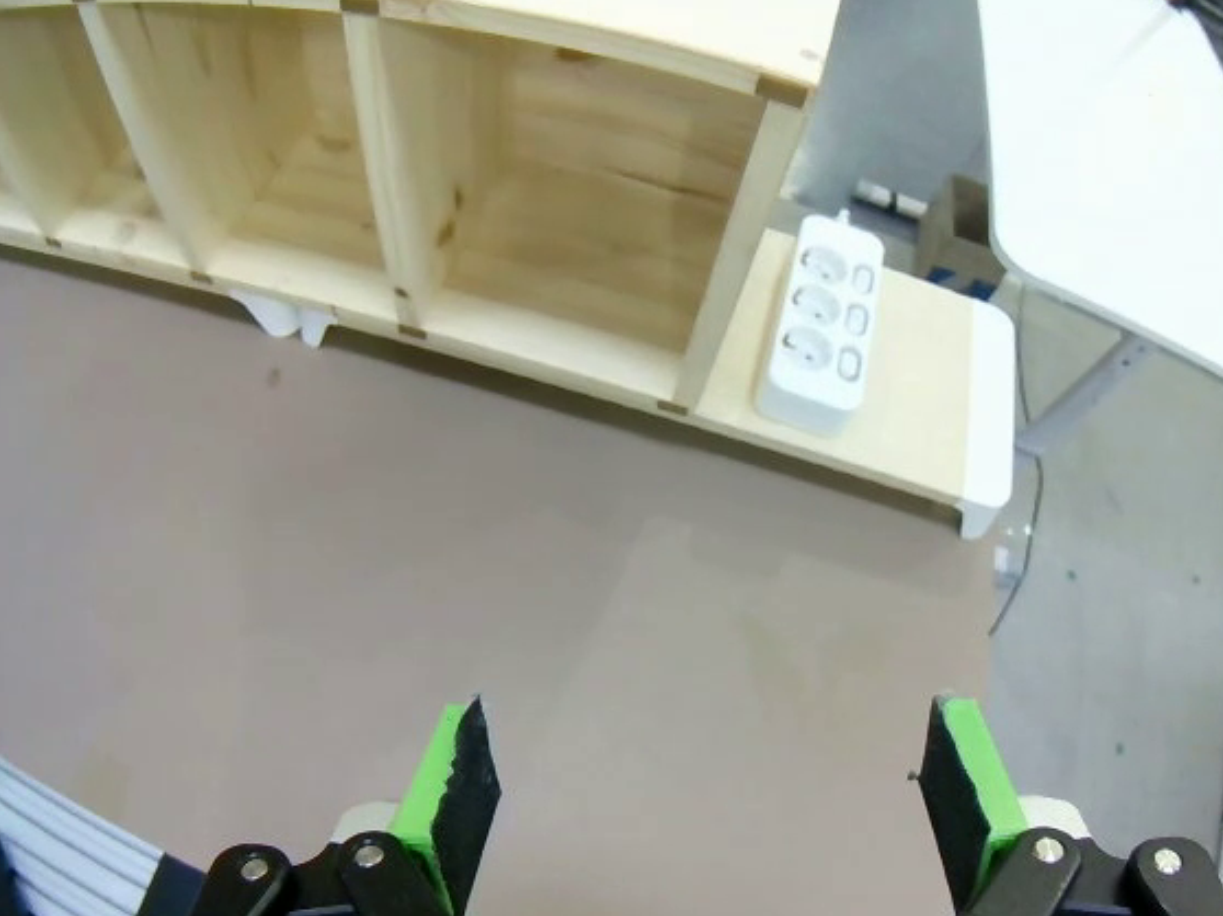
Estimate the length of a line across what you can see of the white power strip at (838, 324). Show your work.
Actual size ≈ 7.0 cm
Edges: (781, 311), (873, 333)
Size in the image = √((873 − 781)² + (333 − 311)²) = 95 px
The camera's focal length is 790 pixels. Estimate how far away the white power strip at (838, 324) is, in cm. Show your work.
Depth = focal length × actual size / size in the image = 790 × 7.0 / 95 = 58.2 cm
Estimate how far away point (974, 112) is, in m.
2.298
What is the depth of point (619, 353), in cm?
53.8
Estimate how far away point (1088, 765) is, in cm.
149.3
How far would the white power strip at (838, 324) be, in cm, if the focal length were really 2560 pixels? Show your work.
Depth = focal length × actual size / size in the image = 2560 × 7.0 / 95 = 188.6 cm
